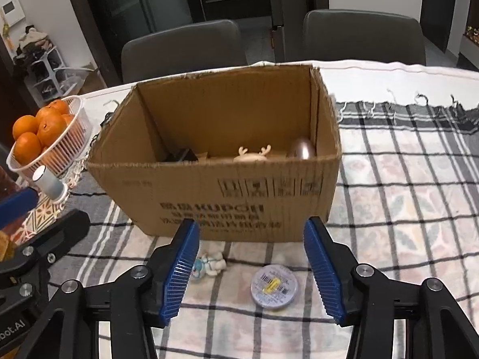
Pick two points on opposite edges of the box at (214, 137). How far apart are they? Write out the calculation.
True size ≈ 20.0 cm
Edges: (214, 72), (214, 239)
Size in the image = 239 − 72 = 167 px
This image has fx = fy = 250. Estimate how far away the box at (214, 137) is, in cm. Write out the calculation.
Depth = focal length × true size / size in the image = 250 × 20.0 / 167 = 29.9 cm
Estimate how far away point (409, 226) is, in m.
0.268
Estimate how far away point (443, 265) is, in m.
0.220
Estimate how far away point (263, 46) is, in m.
2.351
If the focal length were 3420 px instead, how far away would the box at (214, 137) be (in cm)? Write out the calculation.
Depth = focal length × true size / size in the image = 3420 × 20.0 / 167 = 409.6 cm
